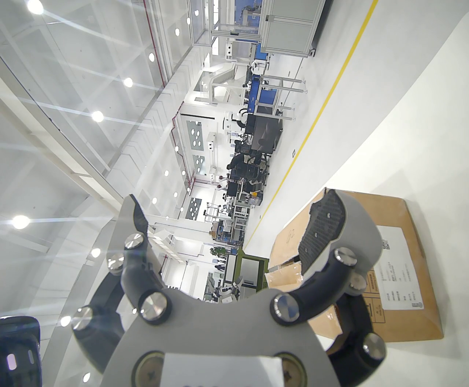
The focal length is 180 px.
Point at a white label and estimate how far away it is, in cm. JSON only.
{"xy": [394, 270], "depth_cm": 25.3}
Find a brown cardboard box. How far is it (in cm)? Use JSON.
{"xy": [394, 324], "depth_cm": 21.7}
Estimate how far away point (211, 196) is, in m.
6.43
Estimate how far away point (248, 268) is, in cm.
216.9
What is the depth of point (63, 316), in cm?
351.5
